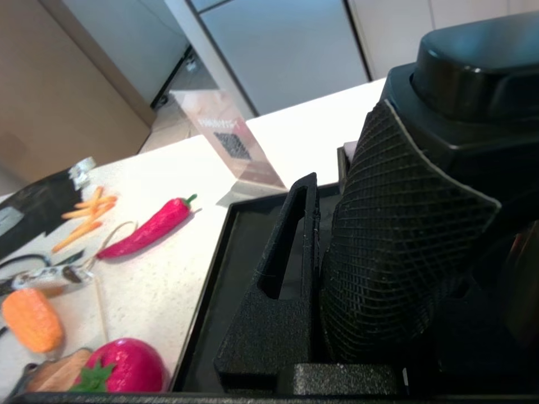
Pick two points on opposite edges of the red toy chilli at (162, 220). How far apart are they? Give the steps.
Physical size ≈ 14.5 cm
Opposite edges: (112, 257), (195, 197)
Size in the image = √((195 − 112)² + (257 − 197)²) = 102 px
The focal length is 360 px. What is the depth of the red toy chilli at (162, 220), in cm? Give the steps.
Distance from the camera = focal length × physical size / size in the image = 360 × 14.5 / 102 = 51.2 cm
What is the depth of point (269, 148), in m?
0.580
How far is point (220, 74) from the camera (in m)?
1.870
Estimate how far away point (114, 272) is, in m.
0.510
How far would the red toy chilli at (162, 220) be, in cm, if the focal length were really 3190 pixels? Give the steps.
Distance from the camera = focal length × physical size / size in the image = 3190 × 14.5 / 102 = 453.5 cm
